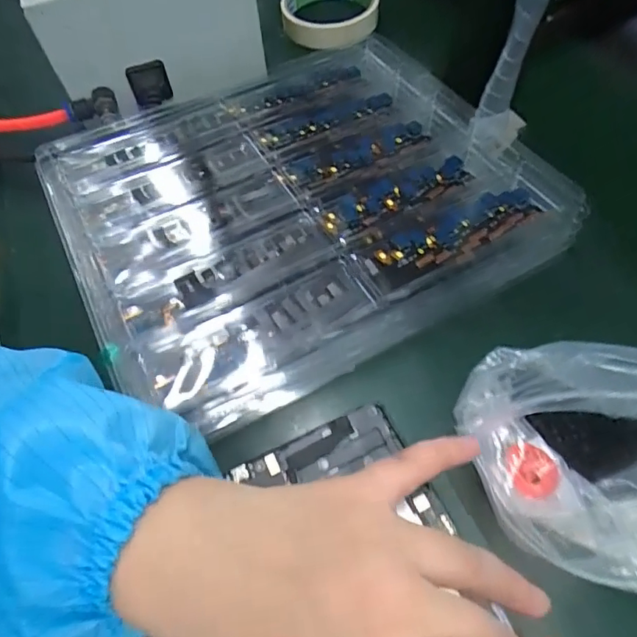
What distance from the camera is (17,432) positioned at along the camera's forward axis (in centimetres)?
18.0

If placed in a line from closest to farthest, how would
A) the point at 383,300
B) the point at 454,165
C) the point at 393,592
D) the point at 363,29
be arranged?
the point at 393,592 < the point at 383,300 < the point at 454,165 < the point at 363,29

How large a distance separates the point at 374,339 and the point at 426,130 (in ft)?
0.532

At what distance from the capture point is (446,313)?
0.303 m

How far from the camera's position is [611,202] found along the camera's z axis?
77.4 centimetres

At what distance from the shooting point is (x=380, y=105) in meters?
0.360

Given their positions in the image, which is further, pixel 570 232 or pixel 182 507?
pixel 570 232

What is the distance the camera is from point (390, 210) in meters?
0.312

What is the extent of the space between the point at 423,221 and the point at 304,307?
0.094 m

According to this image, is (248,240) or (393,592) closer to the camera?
(393,592)

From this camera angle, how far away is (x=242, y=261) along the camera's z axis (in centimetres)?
28.8

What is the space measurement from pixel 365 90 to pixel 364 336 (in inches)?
7.95

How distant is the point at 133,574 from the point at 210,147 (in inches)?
10.23

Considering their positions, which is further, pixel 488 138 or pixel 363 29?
pixel 363 29

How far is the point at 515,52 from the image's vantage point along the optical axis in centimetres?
30.4

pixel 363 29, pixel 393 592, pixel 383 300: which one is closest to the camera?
pixel 393 592

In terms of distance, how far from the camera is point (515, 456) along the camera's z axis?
9.40 inches

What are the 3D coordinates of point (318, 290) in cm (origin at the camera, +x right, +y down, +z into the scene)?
(0.0, -1.6, 27.9)

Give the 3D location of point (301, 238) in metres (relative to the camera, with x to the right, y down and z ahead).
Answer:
(-0.010, -0.047, 0.295)

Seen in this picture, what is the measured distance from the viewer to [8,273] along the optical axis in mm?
363

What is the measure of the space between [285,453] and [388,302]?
0.098 m

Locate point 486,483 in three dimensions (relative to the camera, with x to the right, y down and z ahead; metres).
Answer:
(0.070, 0.069, 0.222)

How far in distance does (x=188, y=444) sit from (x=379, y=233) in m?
0.162
